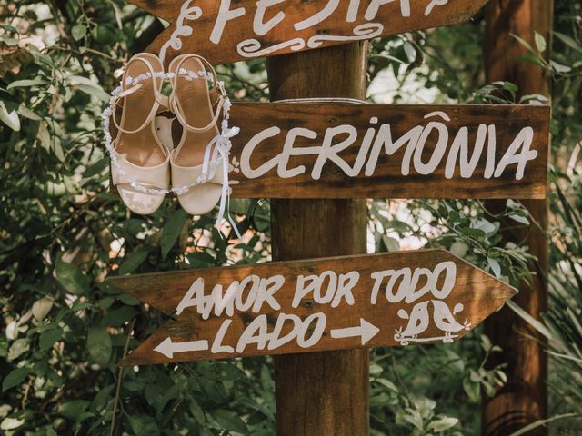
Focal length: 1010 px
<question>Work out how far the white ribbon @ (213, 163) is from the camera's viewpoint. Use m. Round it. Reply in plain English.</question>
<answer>The white ribbon @ (213, 163) is at a depth of 1.43m.</answer>
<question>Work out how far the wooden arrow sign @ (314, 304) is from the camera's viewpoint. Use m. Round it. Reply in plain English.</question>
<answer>The wooden arrow sign @ (314, 304) is at a depth of 1.51m.</answer>
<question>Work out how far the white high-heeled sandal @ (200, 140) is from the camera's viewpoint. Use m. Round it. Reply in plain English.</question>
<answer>The white high-heeled sandal @ (200, 140) is at a depth of 1.45m.</answer>
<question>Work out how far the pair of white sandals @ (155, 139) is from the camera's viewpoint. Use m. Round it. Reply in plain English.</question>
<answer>The pair of white sandals @ (155, 139) is at a depth of 1.45m.</answer>
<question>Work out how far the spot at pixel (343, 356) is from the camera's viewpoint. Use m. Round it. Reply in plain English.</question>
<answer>The spot at pixel (343, 356) is at a depth of 1.59m.</answer>
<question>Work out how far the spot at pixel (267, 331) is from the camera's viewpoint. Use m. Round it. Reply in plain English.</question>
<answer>The spot at pixel (267, 331) is at a depth of 1.51m.</answer>
